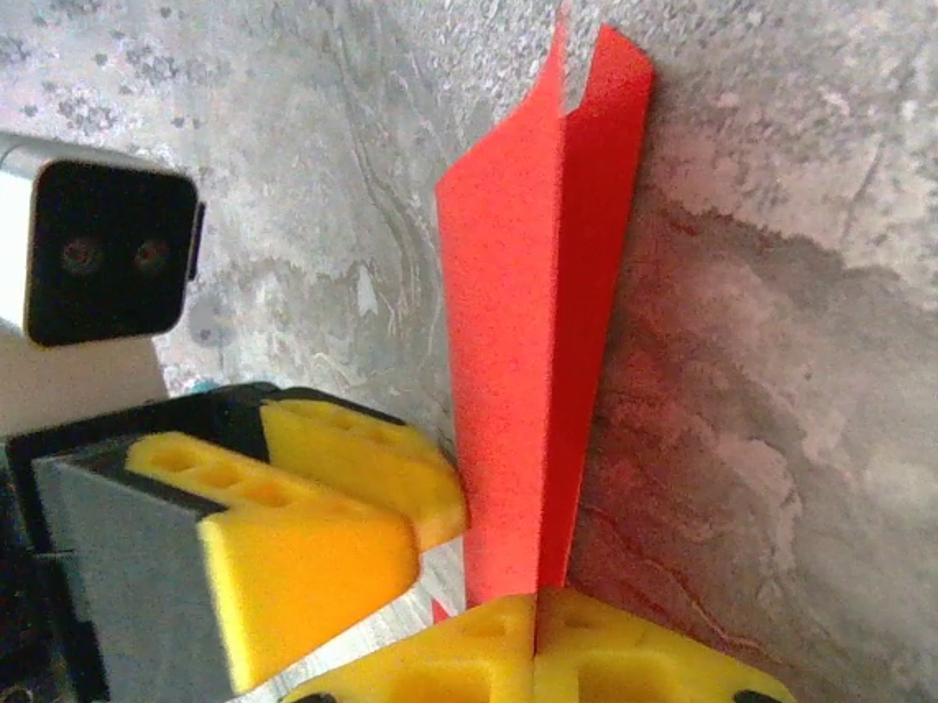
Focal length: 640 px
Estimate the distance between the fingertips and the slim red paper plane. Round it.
4 cm.
